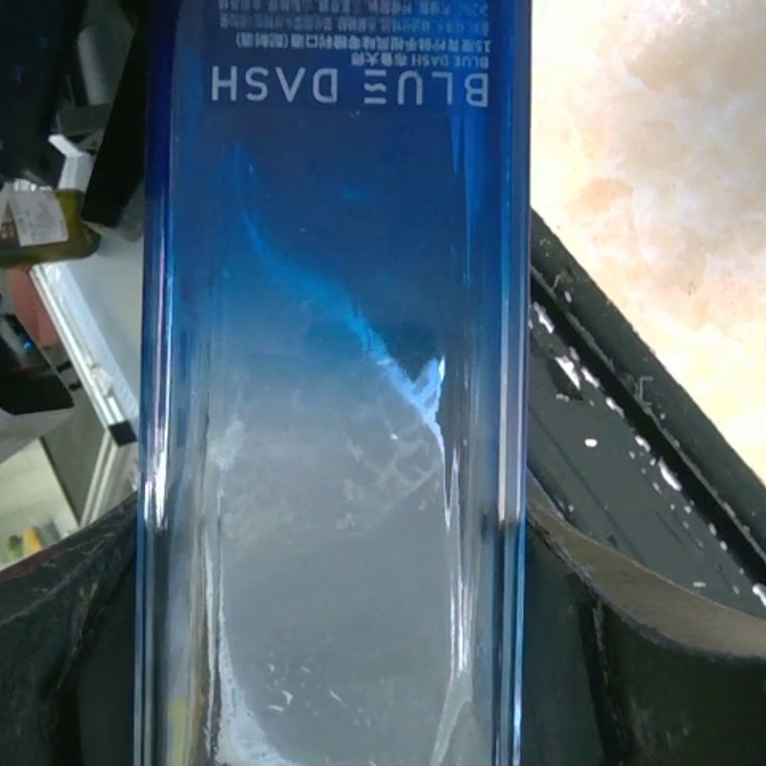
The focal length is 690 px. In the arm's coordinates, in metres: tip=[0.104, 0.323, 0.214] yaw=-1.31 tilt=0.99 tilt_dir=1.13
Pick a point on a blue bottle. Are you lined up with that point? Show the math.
Blue bottle: pixel (339, 256)
Spot straight below the gripper: (723, 342)
Error right in the picture ≈ 0.025 m (measured in the arm's xy plane; from this camera angle, the point appears left of the landing spot)
Error up in the picture ≈ 0.051 m
Picture right, in the arm's axes = (cos(yaw), sin(yaw)) = (cos(-1.31), sin(-1.31)) = (0.258, -0.966)
Picture up, in the arm's axes = (-sin(yaw), cos(yaw)) = (0.966, 0.258)
Move = error right × picture right + error up × picture up = 0.025 × (0.258, -0.966) + 0.051 × (0.966, 0.258) = (0.056, -0.011) m
New position = tip + move = (0.104, 0.323) + (0.056, -0.011) = (0.160, 0.312) m
Length of the move = √(0.056² + (-0.011)²) = 0.057 m
Lined up (within 0.02 m)? 0.057 ≥ 0.02, so no
